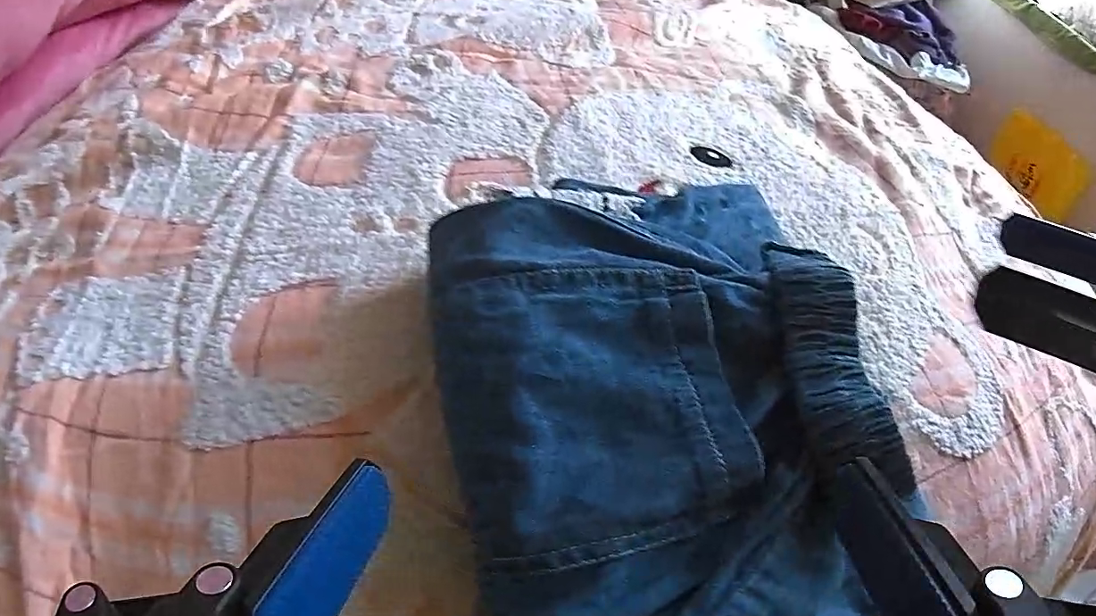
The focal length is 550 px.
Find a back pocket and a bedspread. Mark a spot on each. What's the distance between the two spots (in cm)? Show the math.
Back pocket: pixel (599, 434), depth ≈ 16.5 cm
Bedspread: pixel (158, 325), depth ≈ 19.0 cm
Offset across the image ≈ 20.4 cm
Depth offset = 19.0 - 16.5 = 2.5 cm
Straight-line distance = √(offset across the image² + depth offset²) = √(20.4² + 2.5²) = 20.6 cm
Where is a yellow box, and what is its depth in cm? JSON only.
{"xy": [1031, 152], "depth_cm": 123.9}
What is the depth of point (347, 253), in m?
0.240
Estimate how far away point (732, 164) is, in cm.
36.5
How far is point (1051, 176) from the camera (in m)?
1.194
